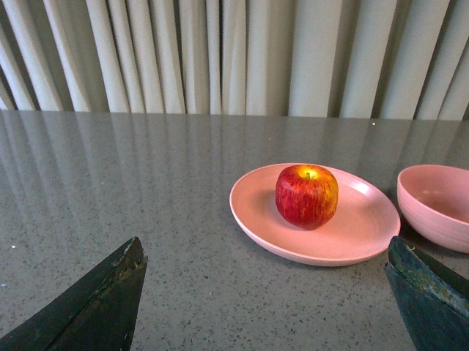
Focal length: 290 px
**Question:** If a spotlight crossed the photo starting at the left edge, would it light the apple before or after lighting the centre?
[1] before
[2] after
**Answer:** 2

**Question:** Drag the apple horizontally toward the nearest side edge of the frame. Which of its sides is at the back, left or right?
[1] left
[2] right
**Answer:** 1

